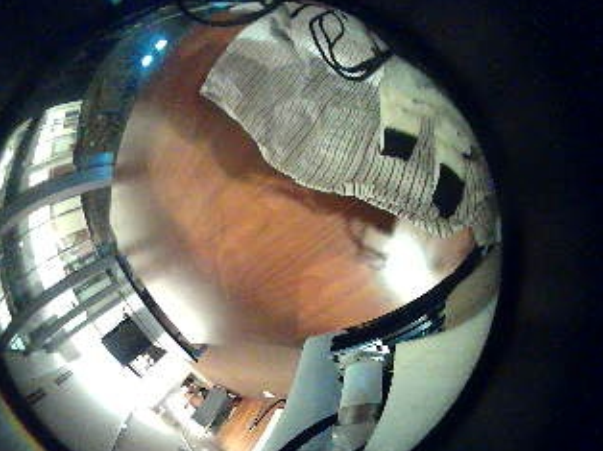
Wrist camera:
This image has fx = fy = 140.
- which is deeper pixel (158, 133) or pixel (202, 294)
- Pixel (202, 294)
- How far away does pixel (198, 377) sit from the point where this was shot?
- 2.220m
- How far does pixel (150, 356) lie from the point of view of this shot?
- 1.460m
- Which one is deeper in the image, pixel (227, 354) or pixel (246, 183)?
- Pixel (227, 354)
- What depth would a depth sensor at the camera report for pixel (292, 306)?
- 0.190m
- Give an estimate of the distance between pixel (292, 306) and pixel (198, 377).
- 6.096m
